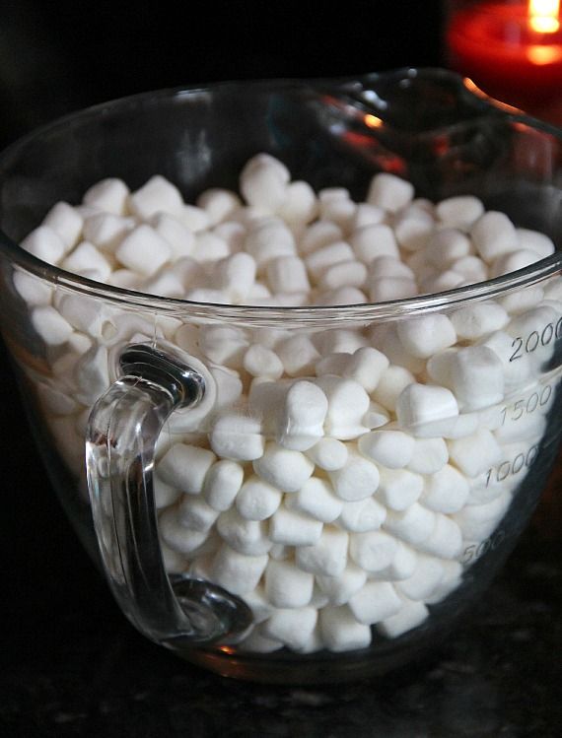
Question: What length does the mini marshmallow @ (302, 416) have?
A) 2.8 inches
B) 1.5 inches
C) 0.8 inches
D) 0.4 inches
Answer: C

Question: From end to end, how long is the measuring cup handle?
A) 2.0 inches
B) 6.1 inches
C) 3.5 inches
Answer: C

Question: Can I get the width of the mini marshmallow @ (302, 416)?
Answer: 0.5 inches

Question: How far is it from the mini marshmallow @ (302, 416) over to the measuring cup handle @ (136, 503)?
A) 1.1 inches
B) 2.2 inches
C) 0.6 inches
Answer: B

